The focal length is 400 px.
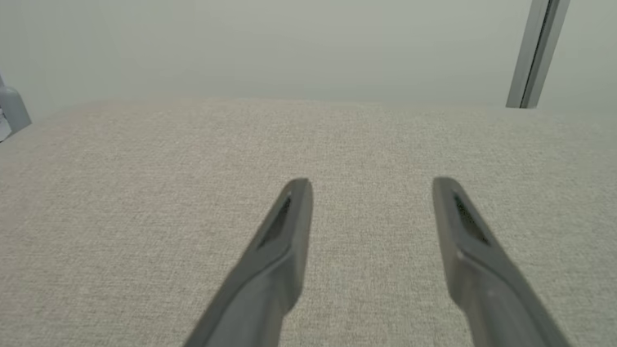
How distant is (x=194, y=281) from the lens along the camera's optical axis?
0.242m

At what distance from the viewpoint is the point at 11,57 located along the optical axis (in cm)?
80.9

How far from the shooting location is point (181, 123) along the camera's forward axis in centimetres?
42.5

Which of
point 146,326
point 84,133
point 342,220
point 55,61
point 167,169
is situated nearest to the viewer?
point 146,326

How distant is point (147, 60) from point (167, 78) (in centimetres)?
4.5

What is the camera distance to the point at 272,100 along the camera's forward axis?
0.481 metres

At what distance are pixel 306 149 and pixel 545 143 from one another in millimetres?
226

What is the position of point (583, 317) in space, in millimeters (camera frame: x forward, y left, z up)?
(196, -148, -80)

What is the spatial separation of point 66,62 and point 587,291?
2.902 feet

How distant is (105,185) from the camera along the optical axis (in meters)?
0.332

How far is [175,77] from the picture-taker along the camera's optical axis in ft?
2.583

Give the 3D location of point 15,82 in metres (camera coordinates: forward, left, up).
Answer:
(0.839, 0.549, 0.173)

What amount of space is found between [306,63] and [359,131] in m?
0.387

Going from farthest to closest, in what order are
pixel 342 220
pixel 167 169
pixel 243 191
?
pixel 167 169 → pixel 243 191 → pixel 342 220

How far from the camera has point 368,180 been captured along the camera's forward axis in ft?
1.019

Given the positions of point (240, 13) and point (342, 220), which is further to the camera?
point (240, 13)

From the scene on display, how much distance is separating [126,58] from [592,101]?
885 millimetres

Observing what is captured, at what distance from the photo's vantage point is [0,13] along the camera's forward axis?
2.499 ft

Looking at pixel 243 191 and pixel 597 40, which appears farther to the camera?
pixel 597 40

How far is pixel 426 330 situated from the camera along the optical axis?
0.201 m

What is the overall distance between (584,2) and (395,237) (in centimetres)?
64.2

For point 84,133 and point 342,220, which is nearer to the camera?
point 342,220

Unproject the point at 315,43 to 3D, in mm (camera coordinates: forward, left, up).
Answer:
(713, -14, 231)
